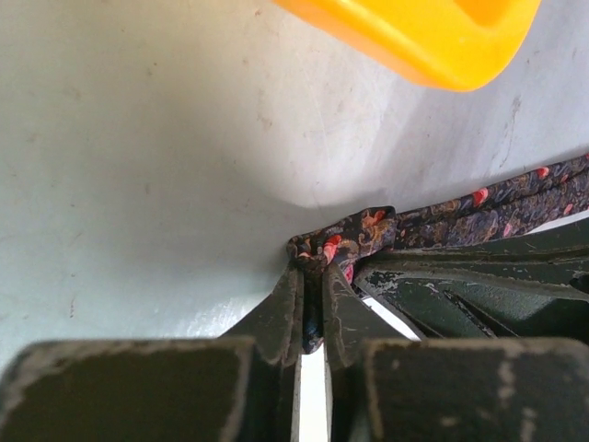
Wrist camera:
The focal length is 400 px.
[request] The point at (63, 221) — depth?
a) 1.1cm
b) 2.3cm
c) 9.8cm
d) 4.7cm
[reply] c
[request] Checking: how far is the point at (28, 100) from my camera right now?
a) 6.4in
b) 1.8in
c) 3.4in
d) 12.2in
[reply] c
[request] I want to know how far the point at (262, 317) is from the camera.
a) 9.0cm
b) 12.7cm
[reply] a
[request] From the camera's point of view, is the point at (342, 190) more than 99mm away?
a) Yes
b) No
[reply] a
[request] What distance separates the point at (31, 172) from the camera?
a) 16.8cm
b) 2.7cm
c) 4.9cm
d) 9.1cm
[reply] d
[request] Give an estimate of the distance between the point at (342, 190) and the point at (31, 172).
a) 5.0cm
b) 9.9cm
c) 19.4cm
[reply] b
